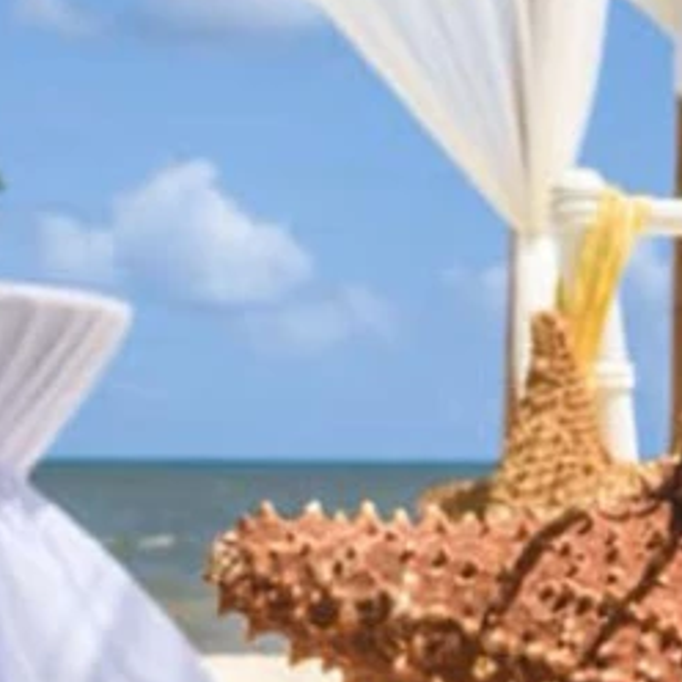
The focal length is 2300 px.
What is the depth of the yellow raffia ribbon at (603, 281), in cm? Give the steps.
Edges: (629, 195), (575, 358)
Real span: about 21.9 cm
Span in pixels = sqrt((629 - 575)^2 + (358 - 195)^2) = 172 px
Distance = focal length * real span / span in pixels = 2300 * 21.9 / 172 = 292.8 cm
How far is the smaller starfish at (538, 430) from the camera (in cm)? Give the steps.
Edges: (421, 504), (603, 418)
Real span: about 26.1 cm
Span in pixels = sqrt((603 - 421)^2 + (504 - 418)^2) = 201 px
Distance = focal length * real span / span in pixels = 2300 * 26.1 / 201 = 298.7 cm
